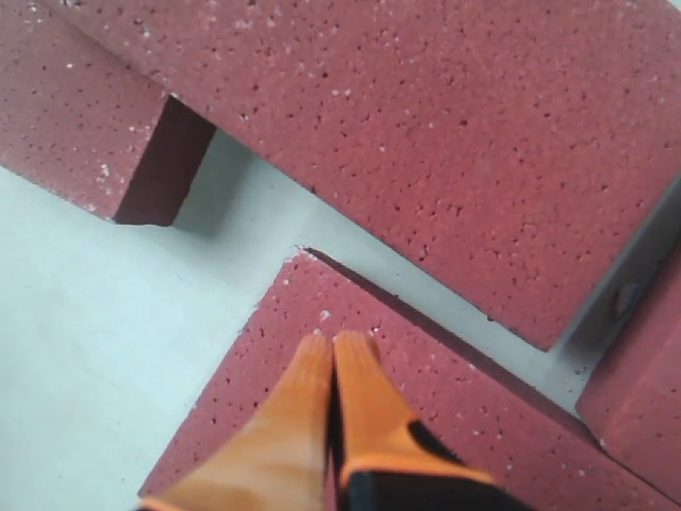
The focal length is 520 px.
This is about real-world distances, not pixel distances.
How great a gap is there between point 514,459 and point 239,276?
0.468ft

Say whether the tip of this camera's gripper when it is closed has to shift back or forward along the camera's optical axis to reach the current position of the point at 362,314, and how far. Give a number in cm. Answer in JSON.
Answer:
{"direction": "forward", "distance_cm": 7.4}

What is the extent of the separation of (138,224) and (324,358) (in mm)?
159

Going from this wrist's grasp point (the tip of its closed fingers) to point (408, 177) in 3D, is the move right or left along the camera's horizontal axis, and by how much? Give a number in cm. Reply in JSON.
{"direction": "right", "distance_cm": 2.3}

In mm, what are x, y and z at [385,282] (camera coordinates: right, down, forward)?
(22, 23, 244)

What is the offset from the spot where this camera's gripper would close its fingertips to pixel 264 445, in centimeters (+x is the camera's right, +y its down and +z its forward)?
(-1.0, -0.3, -4.7)

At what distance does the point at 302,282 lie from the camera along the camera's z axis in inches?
7.80

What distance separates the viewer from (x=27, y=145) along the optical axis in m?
0.22

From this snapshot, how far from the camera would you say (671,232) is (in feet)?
0.73

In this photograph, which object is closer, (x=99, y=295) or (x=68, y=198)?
(x=68, y=198)

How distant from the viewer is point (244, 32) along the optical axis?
16.4 cm

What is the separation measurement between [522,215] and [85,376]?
226 mm

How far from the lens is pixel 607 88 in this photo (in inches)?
6.84

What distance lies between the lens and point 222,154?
259mm

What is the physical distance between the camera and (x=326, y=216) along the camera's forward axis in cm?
24.9

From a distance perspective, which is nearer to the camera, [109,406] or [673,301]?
[673,301]

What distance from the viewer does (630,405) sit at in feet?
0.59

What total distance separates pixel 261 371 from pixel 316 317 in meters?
0.03

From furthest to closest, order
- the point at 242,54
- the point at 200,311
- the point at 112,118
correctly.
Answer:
1. the point at 200,311
2. the point at 112,118
3. the point at 242,54

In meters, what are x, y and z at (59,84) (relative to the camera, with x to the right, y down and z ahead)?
(-0.113, -0.060, 0.214)

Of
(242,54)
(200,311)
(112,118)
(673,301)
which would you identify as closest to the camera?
(242,54)

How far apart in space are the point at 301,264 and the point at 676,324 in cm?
13.0

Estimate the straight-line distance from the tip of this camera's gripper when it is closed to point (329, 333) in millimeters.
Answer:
76

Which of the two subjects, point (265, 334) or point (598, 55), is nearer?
point (598, 55)

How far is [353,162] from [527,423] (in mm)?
109

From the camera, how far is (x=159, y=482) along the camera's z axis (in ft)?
0.68

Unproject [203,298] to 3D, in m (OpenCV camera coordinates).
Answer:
(-0.066, 0.032, 0.259)
